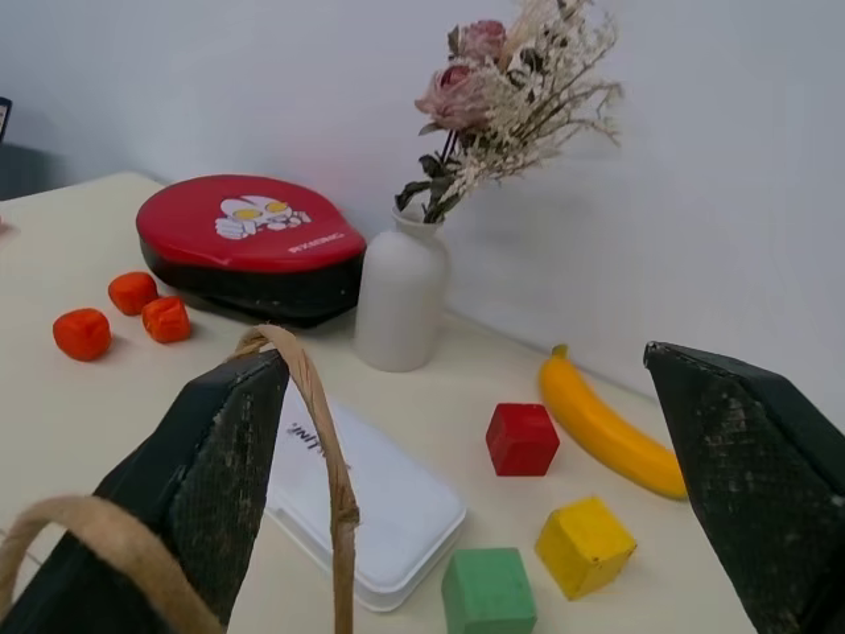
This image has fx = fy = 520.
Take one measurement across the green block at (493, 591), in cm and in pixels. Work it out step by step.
Actual size ≈ 5.3 cm
Opposite edges: (442, 591), (531, 591)
Apparent size = 531 − 442 = 89 px
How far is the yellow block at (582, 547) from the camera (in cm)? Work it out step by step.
Actual size ≈ 5.9 cm
Opposite edges: (555, 512), (610, 581)
Apparent size = √((610 − 555)² + (581 − 512)²) = 88 px
Distance = focal length × actual size ÷ apparent size = 520 × 5.9 ÷ 88 = 34.9 cm
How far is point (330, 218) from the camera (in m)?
0.58
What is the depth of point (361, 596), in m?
0.30
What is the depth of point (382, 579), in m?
0.29
